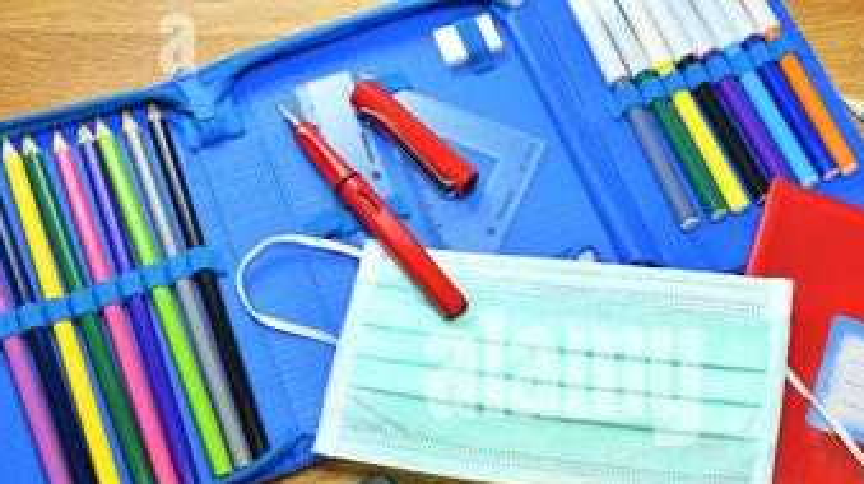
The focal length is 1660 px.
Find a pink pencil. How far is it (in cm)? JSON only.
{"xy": [115, 322], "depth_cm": 71.1}
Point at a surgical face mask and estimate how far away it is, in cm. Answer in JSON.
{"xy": [564, 380], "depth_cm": 71.3}
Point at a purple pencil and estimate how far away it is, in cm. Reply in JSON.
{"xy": [138, 317], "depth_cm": 71.3}
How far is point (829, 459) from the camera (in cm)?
70.7
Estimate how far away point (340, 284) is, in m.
0.729
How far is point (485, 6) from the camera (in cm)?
76.7
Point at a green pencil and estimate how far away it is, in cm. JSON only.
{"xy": [90, 327], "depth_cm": 70.8}
